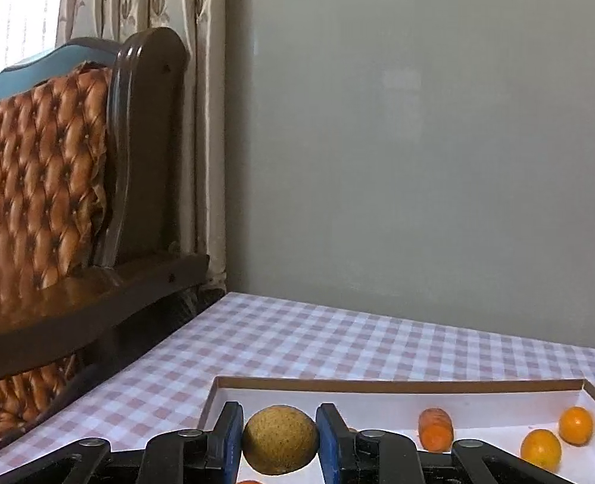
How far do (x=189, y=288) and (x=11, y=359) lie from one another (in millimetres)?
345

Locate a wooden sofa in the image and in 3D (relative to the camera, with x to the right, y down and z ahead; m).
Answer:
[1,229], at (-0.456, -0.035, 0.583)

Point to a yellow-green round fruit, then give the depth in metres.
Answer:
(281, 439), 0.123 metres

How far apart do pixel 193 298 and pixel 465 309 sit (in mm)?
399

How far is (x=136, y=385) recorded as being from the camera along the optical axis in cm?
38.9

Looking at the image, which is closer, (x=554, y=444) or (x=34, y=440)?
(x=554, y=444)

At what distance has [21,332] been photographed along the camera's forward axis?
13.00 inches

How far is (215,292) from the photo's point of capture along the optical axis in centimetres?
67.7

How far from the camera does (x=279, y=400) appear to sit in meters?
0.33

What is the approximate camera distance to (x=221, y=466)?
91mm

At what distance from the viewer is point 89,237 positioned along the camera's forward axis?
0.53 m

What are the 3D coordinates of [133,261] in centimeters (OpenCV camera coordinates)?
(-21.2, 2.2, 55.2)

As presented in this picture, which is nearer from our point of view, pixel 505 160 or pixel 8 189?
pixel 505 160

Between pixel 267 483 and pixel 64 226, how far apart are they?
17.15 inches

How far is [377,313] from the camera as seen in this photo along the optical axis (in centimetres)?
64.1

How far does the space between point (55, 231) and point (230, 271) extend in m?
0.29

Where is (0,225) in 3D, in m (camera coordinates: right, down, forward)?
(-0.461, -0.043, 0.585)

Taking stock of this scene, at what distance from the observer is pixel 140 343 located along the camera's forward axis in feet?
1.74

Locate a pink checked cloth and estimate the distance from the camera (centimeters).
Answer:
[340, 337], 51.9 centimeters

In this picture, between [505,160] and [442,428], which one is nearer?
[442,428]
